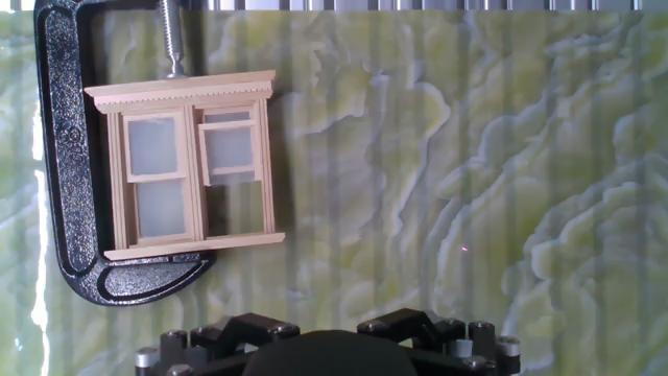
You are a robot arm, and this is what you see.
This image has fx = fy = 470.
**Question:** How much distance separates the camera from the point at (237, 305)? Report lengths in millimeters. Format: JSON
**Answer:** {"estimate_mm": 418}

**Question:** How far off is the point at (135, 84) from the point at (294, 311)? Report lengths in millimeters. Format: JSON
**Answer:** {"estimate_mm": 236}

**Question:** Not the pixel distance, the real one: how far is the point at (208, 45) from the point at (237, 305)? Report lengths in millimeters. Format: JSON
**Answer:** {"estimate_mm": 232}

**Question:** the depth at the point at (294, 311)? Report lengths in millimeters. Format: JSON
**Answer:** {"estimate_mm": 419}

